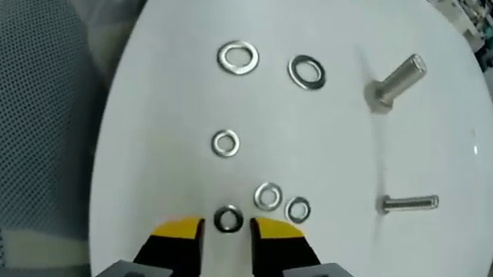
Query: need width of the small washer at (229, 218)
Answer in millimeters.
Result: roughly 20mm
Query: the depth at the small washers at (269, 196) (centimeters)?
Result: roughly 13cm
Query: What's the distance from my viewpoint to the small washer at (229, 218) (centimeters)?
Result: roughly 13cm
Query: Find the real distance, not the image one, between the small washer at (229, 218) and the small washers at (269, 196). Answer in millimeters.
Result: roughly 31mm
